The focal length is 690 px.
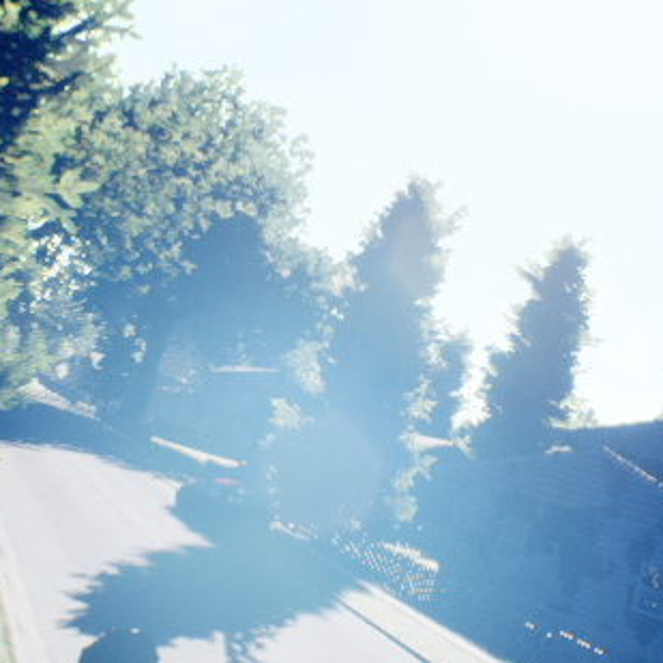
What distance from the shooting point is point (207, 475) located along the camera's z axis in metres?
39.2

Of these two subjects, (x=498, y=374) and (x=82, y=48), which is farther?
(x=498, y=374)

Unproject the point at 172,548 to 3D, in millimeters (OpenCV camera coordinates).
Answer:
(-4314, 6074, 19341)

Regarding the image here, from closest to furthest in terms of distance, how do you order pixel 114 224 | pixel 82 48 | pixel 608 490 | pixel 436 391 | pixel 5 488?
1. pixel 82 48
2. pixel 5 488
3. pixel 608 490
4. pixel 114 224
5. pixel 436 391

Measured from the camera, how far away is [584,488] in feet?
75.6

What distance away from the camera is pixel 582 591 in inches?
866

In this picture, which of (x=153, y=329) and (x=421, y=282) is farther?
(x=153, y=329)

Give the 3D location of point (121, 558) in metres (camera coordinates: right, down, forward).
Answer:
(-4.87, 5.41, 16.52)

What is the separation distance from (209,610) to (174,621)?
144 cm

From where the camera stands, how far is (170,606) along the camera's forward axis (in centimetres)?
1391

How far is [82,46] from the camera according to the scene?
1331 centimetres

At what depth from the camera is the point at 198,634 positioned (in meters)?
12.7

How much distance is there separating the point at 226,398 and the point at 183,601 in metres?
60.4

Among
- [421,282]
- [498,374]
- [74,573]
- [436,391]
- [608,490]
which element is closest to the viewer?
[74,573]

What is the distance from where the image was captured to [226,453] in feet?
230

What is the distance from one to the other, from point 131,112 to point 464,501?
45639 mm

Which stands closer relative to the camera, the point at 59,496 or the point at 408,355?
the point at 59,496

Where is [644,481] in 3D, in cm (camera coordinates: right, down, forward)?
(1025, 493, 2141)

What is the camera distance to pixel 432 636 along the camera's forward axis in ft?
57.3

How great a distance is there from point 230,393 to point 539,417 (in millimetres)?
35650

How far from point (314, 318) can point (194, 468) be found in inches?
647

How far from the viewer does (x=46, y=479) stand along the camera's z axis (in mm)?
24402

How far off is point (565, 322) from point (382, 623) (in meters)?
39.4
